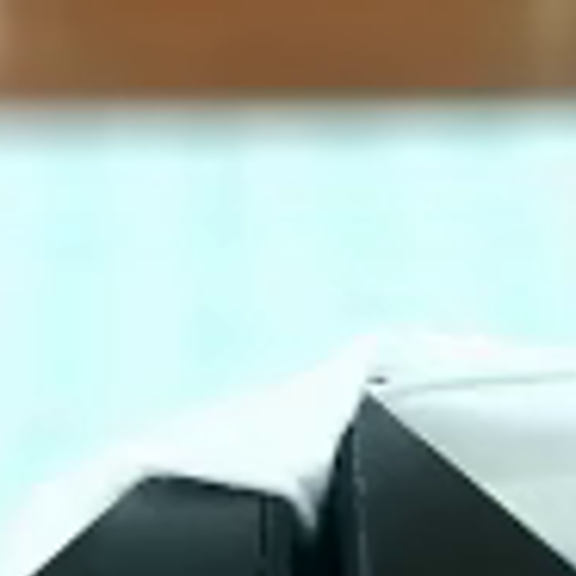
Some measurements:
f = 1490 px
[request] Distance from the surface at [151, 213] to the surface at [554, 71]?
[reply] 25.0 cm
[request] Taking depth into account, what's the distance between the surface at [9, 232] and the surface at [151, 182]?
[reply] 7.9 cm
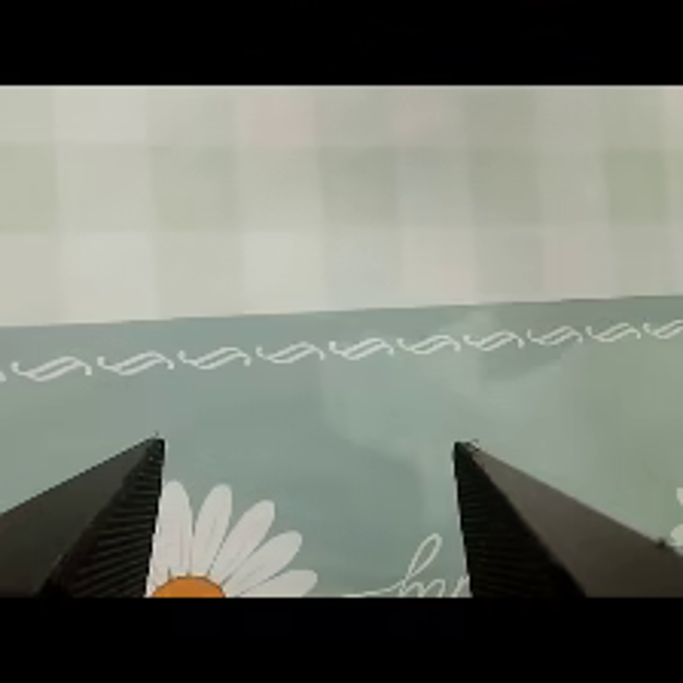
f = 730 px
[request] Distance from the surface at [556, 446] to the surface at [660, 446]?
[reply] 6.3 cm
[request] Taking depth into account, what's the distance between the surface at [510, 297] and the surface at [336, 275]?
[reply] 9.2 cm
